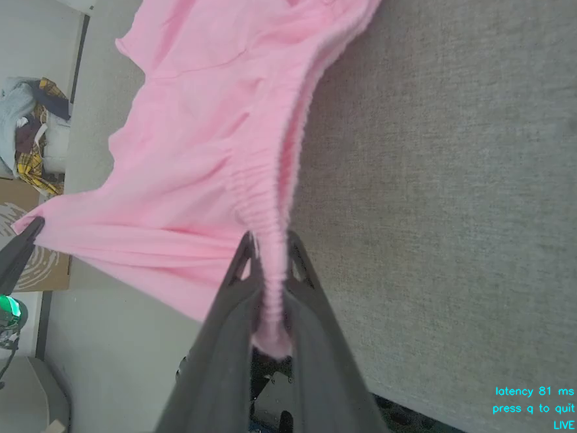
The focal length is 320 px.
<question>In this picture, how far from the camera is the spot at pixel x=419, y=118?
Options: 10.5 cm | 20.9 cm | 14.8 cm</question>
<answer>14.8 cm</answer>
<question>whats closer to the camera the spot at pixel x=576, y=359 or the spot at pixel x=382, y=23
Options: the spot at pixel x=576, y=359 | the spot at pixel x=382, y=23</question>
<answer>the spot at pixel x=576, y=359</answer>
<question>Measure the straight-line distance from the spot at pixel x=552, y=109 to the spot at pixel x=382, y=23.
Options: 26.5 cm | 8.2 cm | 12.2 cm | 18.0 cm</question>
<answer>8.2 cm</answer>
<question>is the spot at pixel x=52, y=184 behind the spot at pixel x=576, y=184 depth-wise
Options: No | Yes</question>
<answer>Yes</answer>
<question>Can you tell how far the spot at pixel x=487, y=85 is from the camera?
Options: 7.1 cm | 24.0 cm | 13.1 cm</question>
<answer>13.1 cm</answer>
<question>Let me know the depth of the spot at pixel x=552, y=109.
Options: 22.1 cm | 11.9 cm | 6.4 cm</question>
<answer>11.9 cm</answer>
